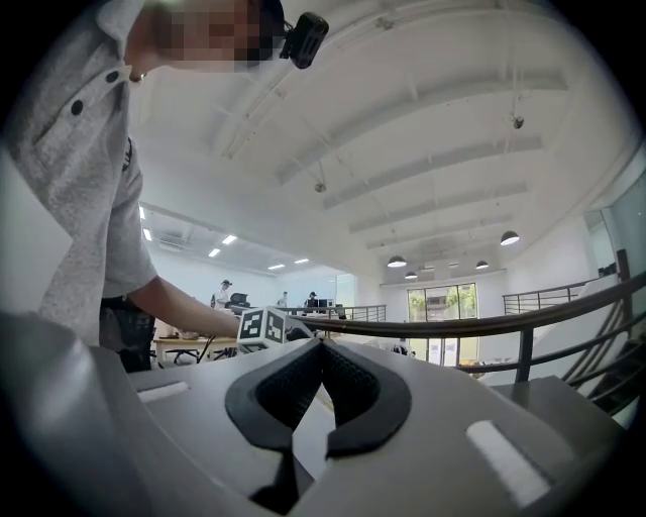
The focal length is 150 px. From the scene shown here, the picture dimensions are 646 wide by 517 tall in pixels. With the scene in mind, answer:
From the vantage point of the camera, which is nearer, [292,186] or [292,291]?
[292,186]

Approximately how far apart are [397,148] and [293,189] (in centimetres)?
233.9

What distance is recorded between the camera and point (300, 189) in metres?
3.37

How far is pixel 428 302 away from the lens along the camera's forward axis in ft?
18.93

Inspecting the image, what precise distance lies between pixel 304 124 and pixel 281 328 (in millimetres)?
2765

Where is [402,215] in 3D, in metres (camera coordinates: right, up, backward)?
(2.217, 1.384, -4.061)

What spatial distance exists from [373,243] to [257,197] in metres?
4.45

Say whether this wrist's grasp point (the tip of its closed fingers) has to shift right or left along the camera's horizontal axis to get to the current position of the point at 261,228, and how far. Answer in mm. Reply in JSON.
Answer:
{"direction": "left", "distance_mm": 1141}

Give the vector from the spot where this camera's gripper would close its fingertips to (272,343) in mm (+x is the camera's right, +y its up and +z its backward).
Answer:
(-88, -89, -135)

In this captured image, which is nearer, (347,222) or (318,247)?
(318,247)

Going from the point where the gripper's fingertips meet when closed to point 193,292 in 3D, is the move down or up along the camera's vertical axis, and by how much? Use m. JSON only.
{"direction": "down", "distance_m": 0.982}

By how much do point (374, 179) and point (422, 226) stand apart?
102.82 inches

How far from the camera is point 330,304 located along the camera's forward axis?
481.9 centimetres

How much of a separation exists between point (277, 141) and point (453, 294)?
7907 mm

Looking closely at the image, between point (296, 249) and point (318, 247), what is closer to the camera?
point (296, 249)

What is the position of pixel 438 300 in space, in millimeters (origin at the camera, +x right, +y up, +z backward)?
(4860, -1610, -5618)

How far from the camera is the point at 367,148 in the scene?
236.9cm

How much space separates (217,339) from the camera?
3.549ft

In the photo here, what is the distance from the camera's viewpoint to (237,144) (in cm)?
184.7

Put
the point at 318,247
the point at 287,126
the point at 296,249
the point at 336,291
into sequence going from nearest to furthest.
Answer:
1. the point at 287,126
2. the point at 296,249
3. the point at 318,247
4. the point at 336,291

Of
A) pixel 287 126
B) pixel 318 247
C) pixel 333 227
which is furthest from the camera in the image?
pixel 333 227

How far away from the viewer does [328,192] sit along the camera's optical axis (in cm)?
355.7

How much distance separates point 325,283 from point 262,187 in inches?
147.49

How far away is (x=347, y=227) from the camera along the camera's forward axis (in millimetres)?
5093

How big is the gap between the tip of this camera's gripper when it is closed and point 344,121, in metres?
2.83

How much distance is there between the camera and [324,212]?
4.15m

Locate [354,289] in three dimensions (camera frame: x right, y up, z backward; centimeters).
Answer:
(98.5, -89.7, -511.5)
